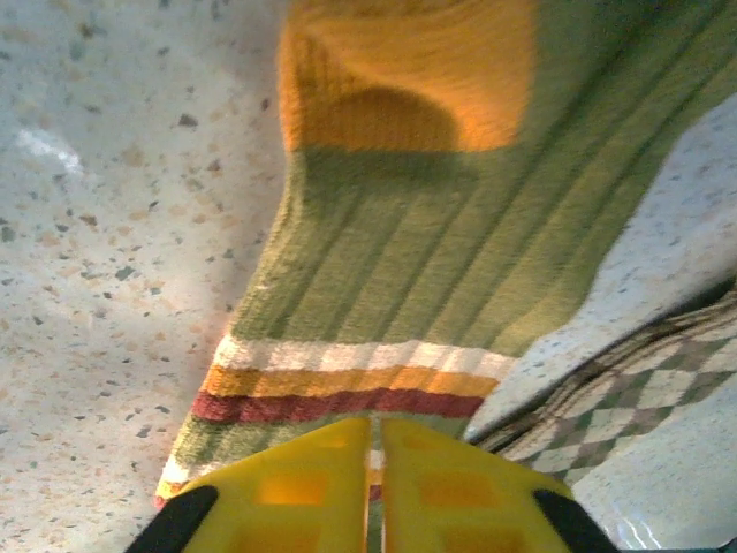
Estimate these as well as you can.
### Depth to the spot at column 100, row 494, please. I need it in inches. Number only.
5.2

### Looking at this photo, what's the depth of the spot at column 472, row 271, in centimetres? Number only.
10.6

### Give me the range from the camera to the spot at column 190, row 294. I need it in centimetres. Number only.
9.9

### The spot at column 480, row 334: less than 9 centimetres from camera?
no

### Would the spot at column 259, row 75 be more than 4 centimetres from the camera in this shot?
yes

